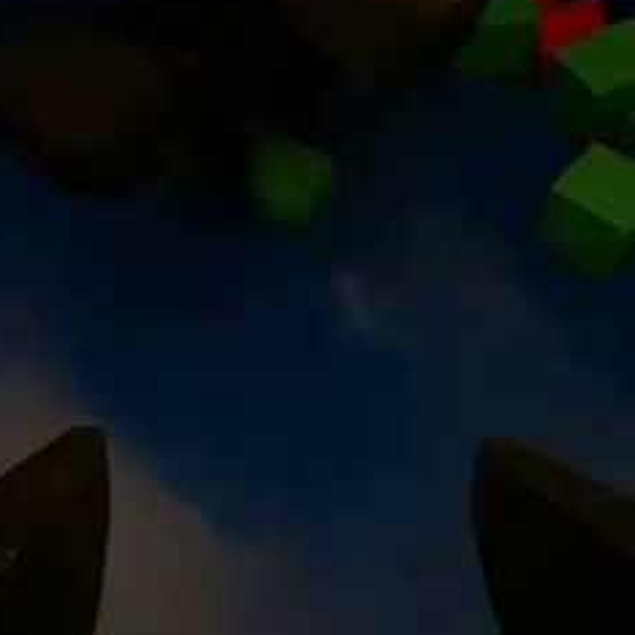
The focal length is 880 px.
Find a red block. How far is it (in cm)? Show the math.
Pixel: (571, 20)
Opposite edges: (539, 43), (599, 0)
Apparent span = sqrt((599 - 539)^2 + (43 - 0)^2) = 74 px
Actual span: about 3.2 cm
Depth = focal length * actual span / apparent span = 880 * 3.2 / 74 = 38.1 cm
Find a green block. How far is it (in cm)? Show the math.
Pixel: (609, 194)
Opposite edges: (566, 260), (632, 160)
Apparent span = sqrt((632 - 566)^2 + (260 - 160)^2) = 120 px
Actual span: about 4.1 cm
Depth = focal length * actual span / apparent span = 880 * 4.1 / 120 = 30.1 cm
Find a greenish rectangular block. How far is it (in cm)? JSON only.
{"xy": [492, 58], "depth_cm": 37.0}
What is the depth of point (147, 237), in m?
0.337
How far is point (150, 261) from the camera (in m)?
0.330
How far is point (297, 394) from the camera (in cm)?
29.6
